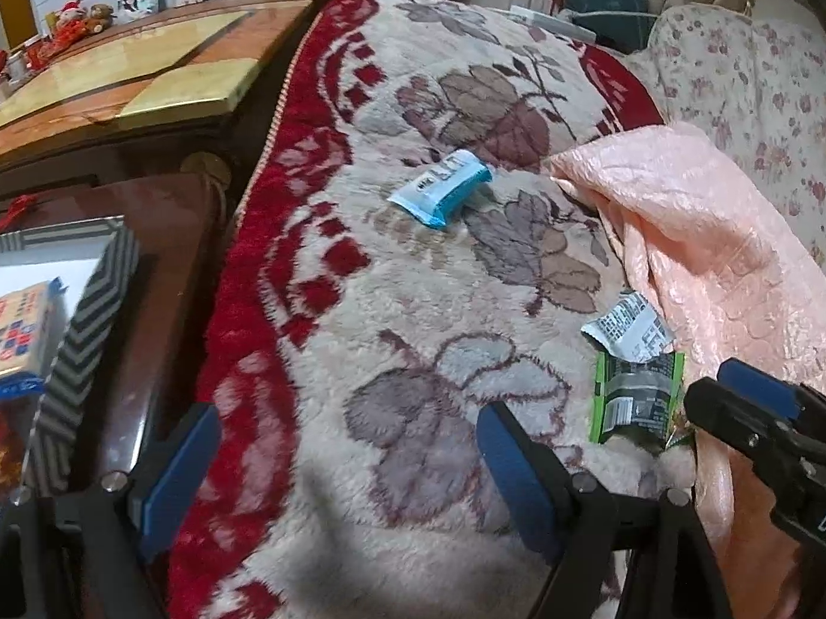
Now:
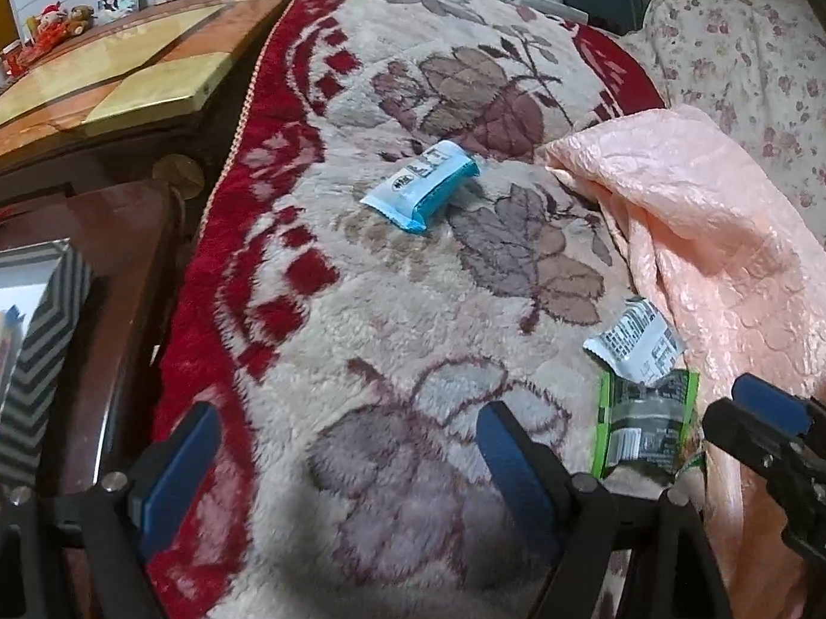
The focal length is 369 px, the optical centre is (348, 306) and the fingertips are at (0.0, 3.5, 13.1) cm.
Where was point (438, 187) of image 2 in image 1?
[456, 190]
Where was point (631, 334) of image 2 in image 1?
[623, 321]
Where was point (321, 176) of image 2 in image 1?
[351, 176]
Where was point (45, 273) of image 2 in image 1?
[96, 246]
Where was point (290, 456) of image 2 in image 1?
[329, 411]
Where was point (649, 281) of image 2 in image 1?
[641, 278]
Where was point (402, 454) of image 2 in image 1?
[427, 410]
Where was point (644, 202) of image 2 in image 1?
[638, 208]
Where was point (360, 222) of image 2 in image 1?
[388, 217]
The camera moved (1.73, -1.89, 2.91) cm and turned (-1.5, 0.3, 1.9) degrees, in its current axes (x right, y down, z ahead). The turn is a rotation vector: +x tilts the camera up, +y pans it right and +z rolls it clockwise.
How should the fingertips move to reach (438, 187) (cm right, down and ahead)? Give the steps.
Match in image 1: (456, 190)
Lens distortion: too large to triangulate
Depth ≈ 22.5 cm
Right of the camera ≈ 5.9 cm
Down from the camera ≈ -7.7 cm
From the fingertips = (right, down, depth) - fingertips = (5.9, -7.7, 22.5) - (0.0, 3.5, 13.1) = (5.9, -11.2, 9.4) cm
Would closing now pinch that exact spot? no
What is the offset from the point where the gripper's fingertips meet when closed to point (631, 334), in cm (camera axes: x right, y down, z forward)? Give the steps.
Match in image 1: (623, 321)
Lens distortion: too large to triangulate
Depth ≈ 17.6 cm
Right of the camera ≈ 17.4 cm
Down from the camera ≈ 1.8 cm
From the fingertips = (right, down, depth) - fingertips = (17.4, 1.8, 17.6) - (0.0, 3.5, 13.1) = (17.4, -1.7, 4.5) cm
Would closing now pinch that exact spot? no
